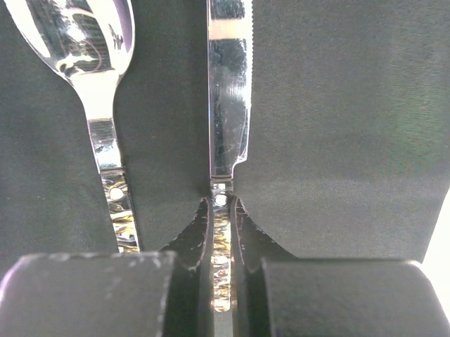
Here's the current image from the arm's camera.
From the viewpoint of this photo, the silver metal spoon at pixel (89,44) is 4 in away.
